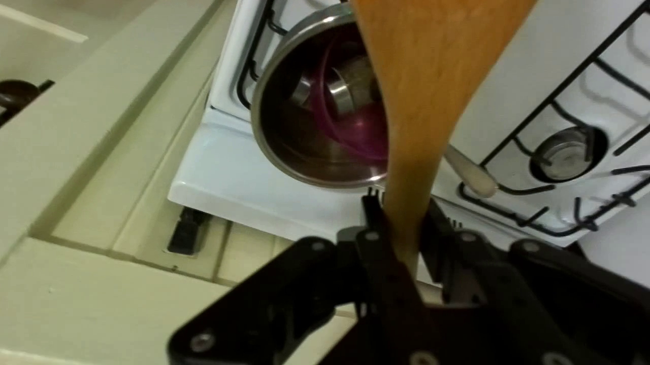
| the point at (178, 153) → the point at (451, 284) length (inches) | 18.4 |
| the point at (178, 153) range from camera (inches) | 20.3 |
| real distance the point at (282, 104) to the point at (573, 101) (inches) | 13.9 |
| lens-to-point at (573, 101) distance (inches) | 17.5 |
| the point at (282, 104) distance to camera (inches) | 13.2 |
